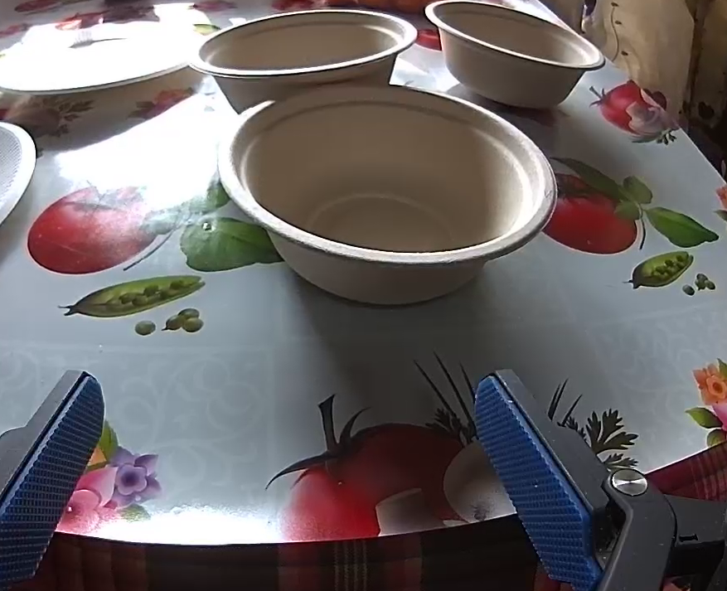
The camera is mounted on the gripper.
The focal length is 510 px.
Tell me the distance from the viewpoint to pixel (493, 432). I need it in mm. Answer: ~109 mm
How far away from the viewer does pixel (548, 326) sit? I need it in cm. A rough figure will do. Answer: ~20 cm
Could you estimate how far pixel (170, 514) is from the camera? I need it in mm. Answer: ~130 mm
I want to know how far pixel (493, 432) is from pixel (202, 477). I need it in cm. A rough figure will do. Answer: ~9 cm
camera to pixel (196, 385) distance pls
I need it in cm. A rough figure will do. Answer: ~16 cm
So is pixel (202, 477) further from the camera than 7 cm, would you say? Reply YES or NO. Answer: YES
